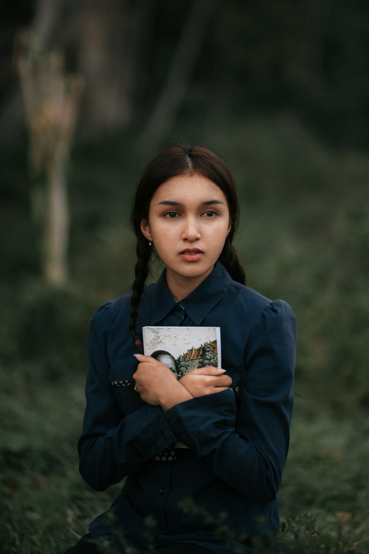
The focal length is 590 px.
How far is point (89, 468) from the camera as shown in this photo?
6.23 ft

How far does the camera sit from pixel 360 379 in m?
4.86

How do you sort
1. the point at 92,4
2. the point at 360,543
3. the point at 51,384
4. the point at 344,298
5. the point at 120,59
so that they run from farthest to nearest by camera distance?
1. the point at 120,59
2. the point at 92,4
3. the point at 344,298
4. the point at 51,384
5. the point at 360,543

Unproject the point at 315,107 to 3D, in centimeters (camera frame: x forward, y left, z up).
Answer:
(2094, -469, 605)

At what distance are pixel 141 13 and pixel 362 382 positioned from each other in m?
16.7

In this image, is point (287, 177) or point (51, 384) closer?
point (51, 384)

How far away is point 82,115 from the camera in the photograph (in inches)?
687

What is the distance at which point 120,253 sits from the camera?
7047 millimetres

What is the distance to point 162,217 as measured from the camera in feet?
6.07

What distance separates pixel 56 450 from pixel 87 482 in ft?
6.39

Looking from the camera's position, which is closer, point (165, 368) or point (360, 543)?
point (165, 368)

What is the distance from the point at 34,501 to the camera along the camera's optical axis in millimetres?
3072

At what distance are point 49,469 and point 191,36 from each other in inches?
658

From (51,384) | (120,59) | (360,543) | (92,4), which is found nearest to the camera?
(360,543)

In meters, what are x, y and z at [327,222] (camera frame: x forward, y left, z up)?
(12.07, -2.94, 1.11)

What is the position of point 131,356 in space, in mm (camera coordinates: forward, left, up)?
(1918, 173, -259)

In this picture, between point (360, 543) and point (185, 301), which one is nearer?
point (185, 301)

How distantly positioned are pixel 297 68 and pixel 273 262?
10.4 metres

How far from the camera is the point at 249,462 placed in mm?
1674

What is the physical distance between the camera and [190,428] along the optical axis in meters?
1.67

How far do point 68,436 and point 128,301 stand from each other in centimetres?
220

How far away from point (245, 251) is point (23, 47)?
3723 millimetres

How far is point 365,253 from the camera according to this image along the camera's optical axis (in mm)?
7836
